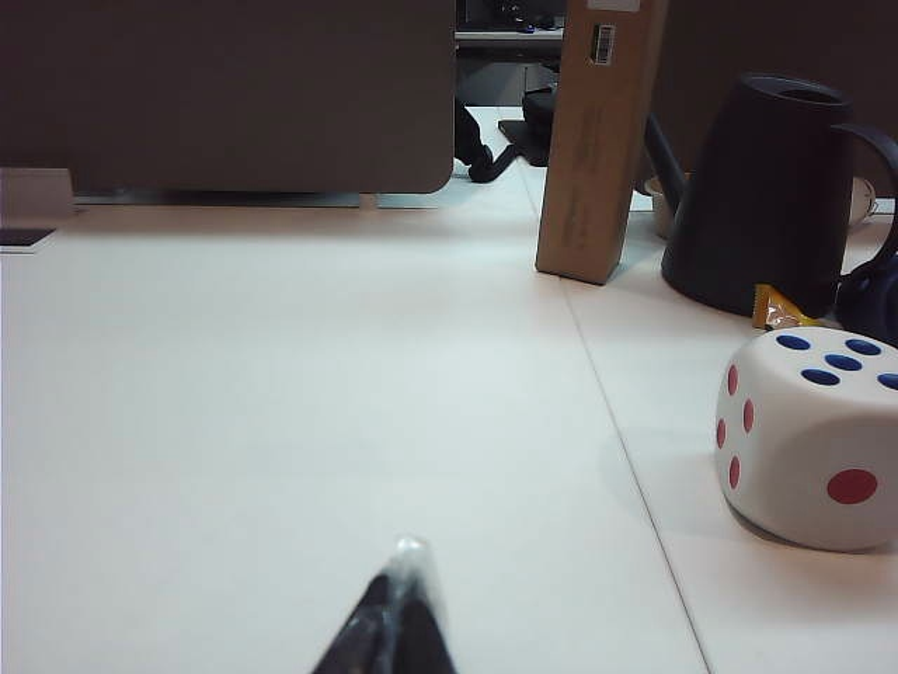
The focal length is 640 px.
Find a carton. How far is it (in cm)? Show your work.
Position in the image: (602, 134)
Opposite edges: (554, 133), (641, 144)
Size in the image = √((641 - 554)² + (144 - 133)²) = 88 px
Physical size ≈ 7.2 cm
Depth = focal length · physical size / size in the image = 640 · 7.2 / 88 = 52.4 cm
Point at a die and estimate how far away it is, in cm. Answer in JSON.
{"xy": [813, 437], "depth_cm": 27.5}
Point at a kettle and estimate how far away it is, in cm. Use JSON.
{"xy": [765, 190], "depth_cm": 48.8}
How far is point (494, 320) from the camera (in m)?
0.51
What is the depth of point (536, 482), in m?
0.34
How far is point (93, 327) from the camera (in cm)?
48.3
